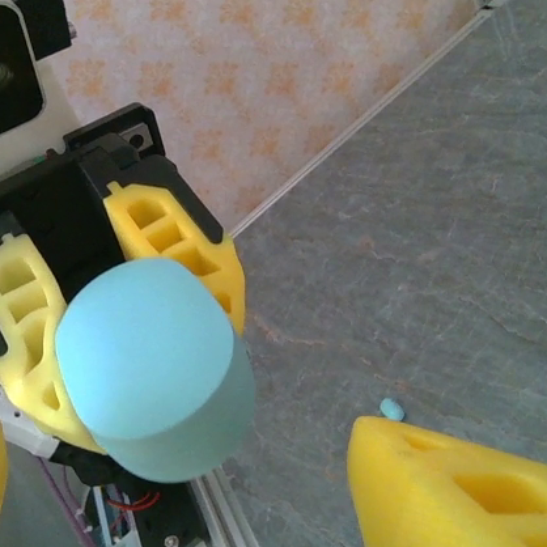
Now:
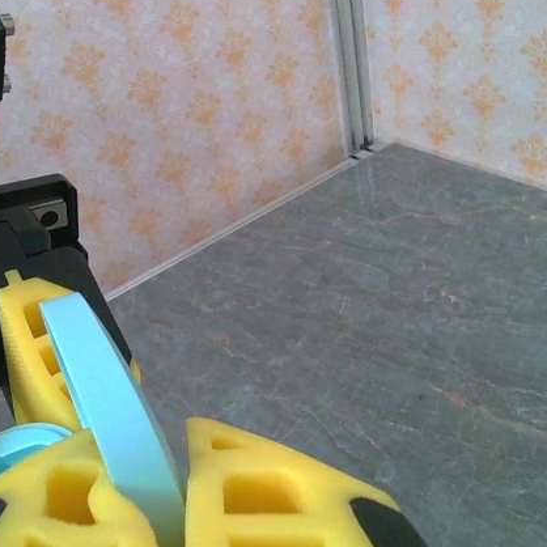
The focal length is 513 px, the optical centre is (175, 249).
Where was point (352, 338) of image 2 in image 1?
[510, 216]
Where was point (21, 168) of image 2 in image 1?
hidden
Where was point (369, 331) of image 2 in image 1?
[530, 205]
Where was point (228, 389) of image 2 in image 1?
[380, 291]
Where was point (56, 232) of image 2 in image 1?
moved
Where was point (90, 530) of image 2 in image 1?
on the gripper
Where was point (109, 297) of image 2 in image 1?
[246, 222]
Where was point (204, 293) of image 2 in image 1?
[339, 201]
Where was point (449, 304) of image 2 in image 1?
out of view
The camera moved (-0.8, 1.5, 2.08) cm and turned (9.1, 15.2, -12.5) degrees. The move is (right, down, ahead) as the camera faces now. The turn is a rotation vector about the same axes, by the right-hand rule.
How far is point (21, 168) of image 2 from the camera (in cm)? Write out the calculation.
In image 1: hidden, so can't triangulate
Depth ~ 66.9 cm
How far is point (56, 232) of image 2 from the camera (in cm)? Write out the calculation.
In image 1: it moved, so can't triangulate
Depth ~ 17.2 cm
